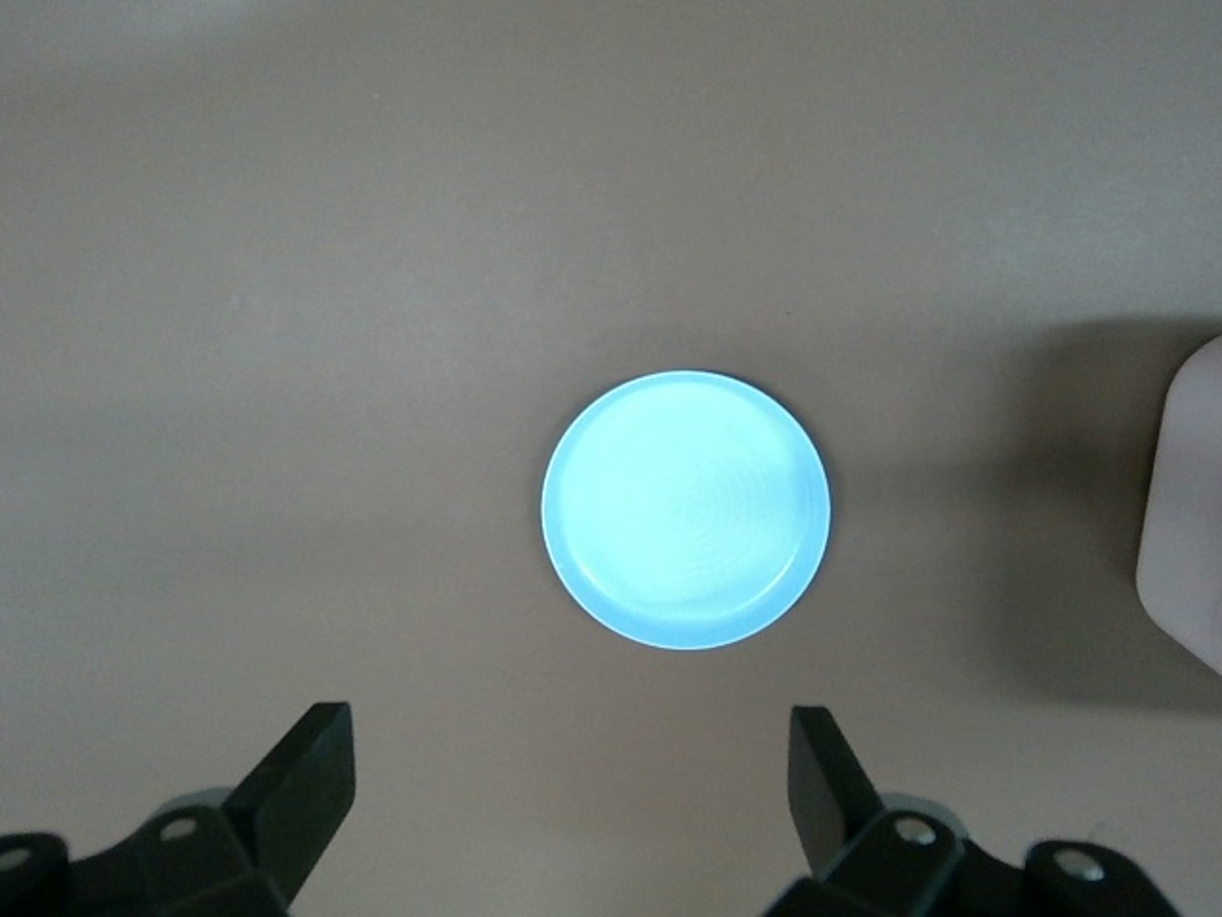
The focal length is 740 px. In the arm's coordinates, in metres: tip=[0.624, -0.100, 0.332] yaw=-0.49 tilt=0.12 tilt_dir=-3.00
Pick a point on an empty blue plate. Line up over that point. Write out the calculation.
Empty blue plate: pixel (688, 509)
Where the gripper would land: (648, 483)
Offset right in the image ≈ 0.026 m
Offset up in the image ≈ -0.018 m
Image right, in the arm's axes = (cos(yaw), sin(yaw)) = (cos(-0.49), sin(-0.49)) = (0.882, -0.471)
Image up, in the arm's axes = (-sin(yaw), cos(yaw)) = (0.471, 0.882)
Move = offset right × image right + offset up × image up = 0.026 × (0.882, -0.471) + (-0.018) × (0.471, 0.882) = (0.014, -0.028) m
New position = tip + move = (0.624, -0.100) + (0.014, -0.028) = (0.638, -0.128) m
Distance to move = √(0.014² + (-0.028)²) = 0.031 m
Already lined up (within 0.02 m)? 0.031 ≥ 0.02, so no
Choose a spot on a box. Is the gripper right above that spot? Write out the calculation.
Box: pixel (1188, 505)
Where the gripper would land: (648, 483)
Offset right in the image ≈ 0.303 m
Offset up in the image ≈ -0.003 m
Image right, in the arm's axes = (cos(yaw), sin(yaw)) = (cos(-0.49), sin(-0.49)) = (0.882, -0.471)
Image up, in the arm's axes = (-sin(yaw), cos(yaw)) = (0.471, 0.882)
Move = offset right × image right + offset up × image up = 0.303 × (0.882, -0.471) + (-0.003) × (0.471, 0.882) = (0.266, -0.145) m
New position = tip + move = (0.624, -0.100) + (0.266, -0.145) = (0.890, -0.245) m
Distance to move = √(0.266² + (-0.145)²) = 0.303 m
Lined up (within 0.02 m)? 0.303 ≥ 0.02, so no
